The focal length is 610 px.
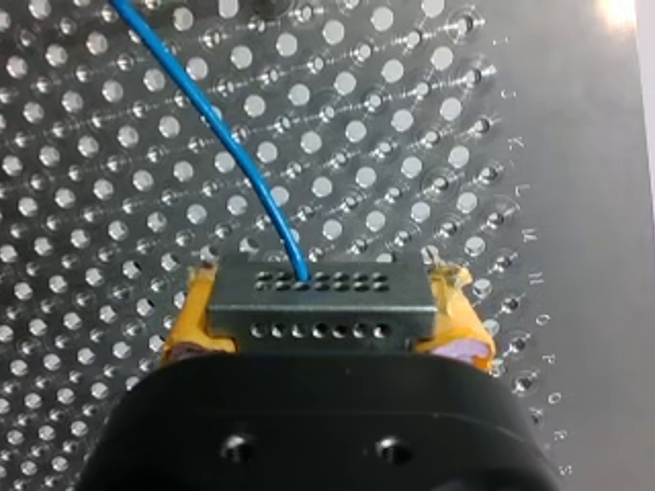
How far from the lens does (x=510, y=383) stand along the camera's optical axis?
0.939 feet

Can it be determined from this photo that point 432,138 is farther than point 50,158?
No

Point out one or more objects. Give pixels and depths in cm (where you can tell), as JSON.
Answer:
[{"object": "grey connector", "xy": [316, 291], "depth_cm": 11.9}, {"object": "blue cable", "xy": [236, 152]}]

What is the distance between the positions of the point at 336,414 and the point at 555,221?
210 mm

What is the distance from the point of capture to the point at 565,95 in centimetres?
24.7

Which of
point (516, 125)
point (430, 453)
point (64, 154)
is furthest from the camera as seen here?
point (64, 154)

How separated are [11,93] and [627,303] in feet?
0.954

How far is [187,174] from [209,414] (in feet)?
0.702

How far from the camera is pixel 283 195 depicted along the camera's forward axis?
274 millimetres

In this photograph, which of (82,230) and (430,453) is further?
(82,230)

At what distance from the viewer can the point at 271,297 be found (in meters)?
0.118

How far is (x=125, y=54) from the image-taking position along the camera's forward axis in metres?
0.266

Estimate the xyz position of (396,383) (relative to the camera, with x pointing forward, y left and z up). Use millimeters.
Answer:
(83, -9, -19)

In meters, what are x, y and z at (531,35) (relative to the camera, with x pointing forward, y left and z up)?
(0.243, -0.080, 0.082)

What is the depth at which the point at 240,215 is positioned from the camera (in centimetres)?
28.0

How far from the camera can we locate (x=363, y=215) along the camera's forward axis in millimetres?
273

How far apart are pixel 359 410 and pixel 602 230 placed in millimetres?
216

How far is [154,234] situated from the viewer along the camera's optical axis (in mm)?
288
